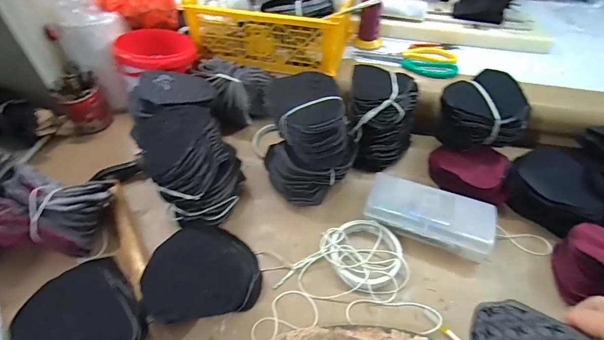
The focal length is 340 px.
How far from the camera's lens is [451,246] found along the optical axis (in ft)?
1.451

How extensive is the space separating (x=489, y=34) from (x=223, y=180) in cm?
56.7

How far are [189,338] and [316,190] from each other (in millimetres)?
241

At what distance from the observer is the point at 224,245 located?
39.7 cm

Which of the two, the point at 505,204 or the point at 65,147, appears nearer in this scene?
the point at 505,204

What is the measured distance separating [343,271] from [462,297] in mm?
144

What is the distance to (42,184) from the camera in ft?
1.360

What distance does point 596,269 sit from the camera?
1.305ft

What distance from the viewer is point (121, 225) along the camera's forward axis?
462mm

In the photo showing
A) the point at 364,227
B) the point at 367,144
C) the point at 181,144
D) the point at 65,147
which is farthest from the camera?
the point at 65,147

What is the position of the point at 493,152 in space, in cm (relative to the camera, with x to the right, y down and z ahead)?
(27.9, -2.5, 50.2)

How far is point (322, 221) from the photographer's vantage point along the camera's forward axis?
0.491m

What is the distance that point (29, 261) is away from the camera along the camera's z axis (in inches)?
18.03

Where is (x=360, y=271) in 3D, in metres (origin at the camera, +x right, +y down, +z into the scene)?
(0.072, 0.125, 0.422)

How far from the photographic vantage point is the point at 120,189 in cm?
51.3

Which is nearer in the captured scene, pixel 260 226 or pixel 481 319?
pixel 481 319

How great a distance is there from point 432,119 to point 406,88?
4.65 inches

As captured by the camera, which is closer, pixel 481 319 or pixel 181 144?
pixel 481 319

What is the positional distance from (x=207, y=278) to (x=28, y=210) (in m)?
0.220

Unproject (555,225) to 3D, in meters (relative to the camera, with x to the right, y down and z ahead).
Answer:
(0.329, 0.072, 0.448)

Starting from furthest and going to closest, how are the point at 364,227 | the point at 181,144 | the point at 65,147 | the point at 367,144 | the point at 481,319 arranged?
the point at 65,147 > the point at 367,144 > the point at 364,227 > the point at 181,144 > the point at 481,319

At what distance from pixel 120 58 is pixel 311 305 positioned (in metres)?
0.471

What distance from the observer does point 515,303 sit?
28.3 cm
